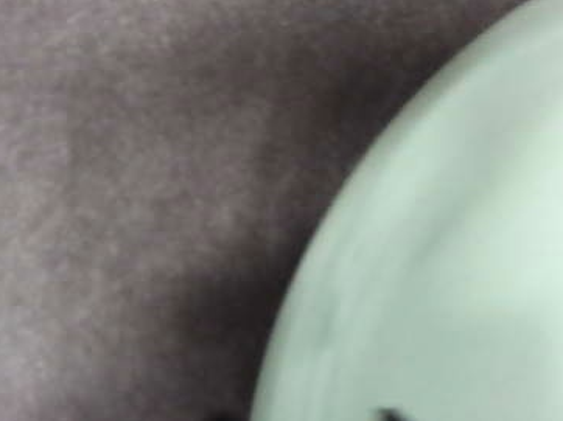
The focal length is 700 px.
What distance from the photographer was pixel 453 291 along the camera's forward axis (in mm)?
142

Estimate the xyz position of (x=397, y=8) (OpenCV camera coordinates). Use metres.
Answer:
(0.022, -0.038, 0.137)

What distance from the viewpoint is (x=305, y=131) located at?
0.440 feet

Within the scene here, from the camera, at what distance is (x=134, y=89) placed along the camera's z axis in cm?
12.5

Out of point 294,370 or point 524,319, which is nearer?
point 294,370

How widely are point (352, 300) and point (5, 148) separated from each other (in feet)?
0.22

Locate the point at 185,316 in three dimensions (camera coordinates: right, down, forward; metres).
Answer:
(-0.018, 0.020, 0.132)

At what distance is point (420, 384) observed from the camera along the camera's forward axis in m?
0.14

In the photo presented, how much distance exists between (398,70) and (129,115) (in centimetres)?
5.2

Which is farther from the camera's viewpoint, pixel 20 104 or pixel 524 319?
pixel 524 319

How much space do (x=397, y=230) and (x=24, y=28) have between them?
0.07m

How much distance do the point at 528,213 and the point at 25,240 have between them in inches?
3.86

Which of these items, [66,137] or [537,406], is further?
[537,406]

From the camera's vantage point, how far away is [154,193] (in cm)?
12.8

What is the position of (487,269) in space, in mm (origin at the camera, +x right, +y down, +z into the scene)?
(43, 12, 145)

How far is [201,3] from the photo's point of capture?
0.13 metres

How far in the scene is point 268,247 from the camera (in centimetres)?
13.4

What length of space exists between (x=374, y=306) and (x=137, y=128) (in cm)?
5.4

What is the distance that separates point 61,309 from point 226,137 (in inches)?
1.68

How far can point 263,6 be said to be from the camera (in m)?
0.13

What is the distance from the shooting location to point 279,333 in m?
0.13
